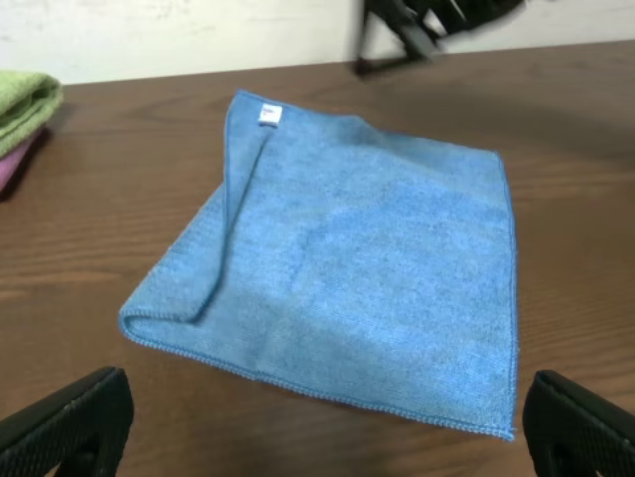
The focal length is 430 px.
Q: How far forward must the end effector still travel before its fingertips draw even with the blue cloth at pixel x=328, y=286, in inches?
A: Looks like 7.4 in.
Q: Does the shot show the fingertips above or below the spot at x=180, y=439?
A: The fingertips appear above the spot at x=180, y=439 in the shot.
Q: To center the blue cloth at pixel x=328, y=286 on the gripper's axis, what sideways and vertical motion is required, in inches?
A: Move the gripper 0.1 in right and 3.6 in down.
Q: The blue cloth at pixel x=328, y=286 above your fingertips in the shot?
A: Yes.
